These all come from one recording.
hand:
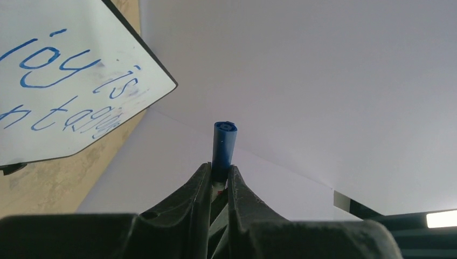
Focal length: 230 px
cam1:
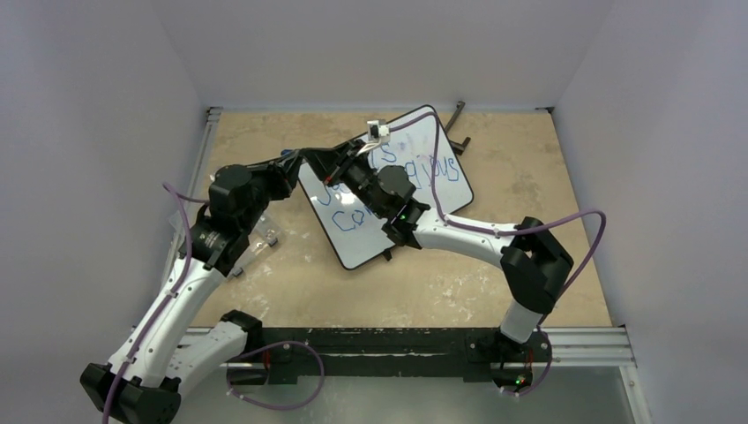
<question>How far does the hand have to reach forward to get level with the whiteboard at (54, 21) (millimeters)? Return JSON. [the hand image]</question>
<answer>{"value_mm": 105}</answer>
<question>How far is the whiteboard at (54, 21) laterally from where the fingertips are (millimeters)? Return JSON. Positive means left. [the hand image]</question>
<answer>{"left_mm": 132}</answer>
